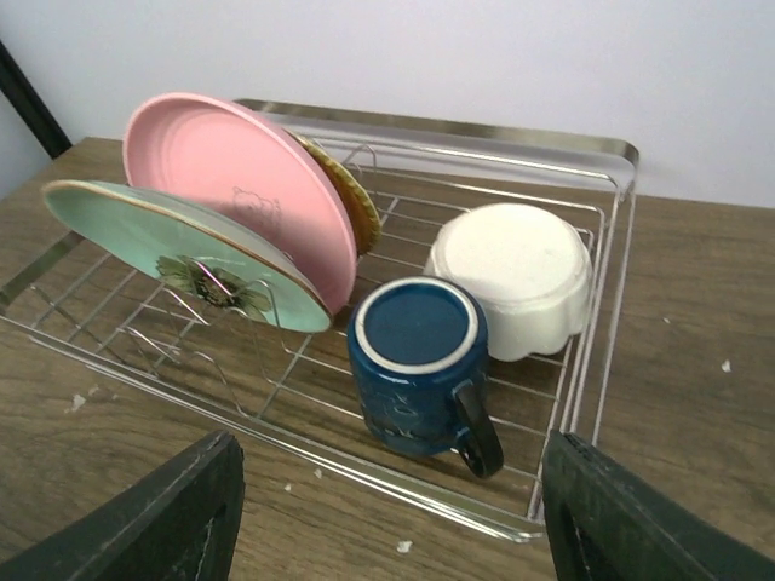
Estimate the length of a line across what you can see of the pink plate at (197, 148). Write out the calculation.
Physical size ≈ 17.7 cm
Edge pixels: (136, 112), (355, 251)
Size in the image = √((355 − 136)² + (251 − 112)²) = 259 px
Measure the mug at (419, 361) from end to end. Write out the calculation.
Physical size ≈ 11.5 cm
Edge pixels: (409, 277), (432, 455)
Size in the image = √((432 − 409)² + (455 − 277)²) = 179 px
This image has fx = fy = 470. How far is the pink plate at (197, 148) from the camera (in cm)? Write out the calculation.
Distance from the camera = focal length × physical size / size in the image = 470 × 17.7 / 259 = 32.1 cm
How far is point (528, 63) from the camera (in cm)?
42.3
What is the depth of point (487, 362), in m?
0.281
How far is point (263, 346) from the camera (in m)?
0.417
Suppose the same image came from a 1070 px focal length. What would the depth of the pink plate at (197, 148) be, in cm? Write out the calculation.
Distance from the camera = focal length × physical size / size in the image = 1070 × 17.7 / 259 = 73.1 cm
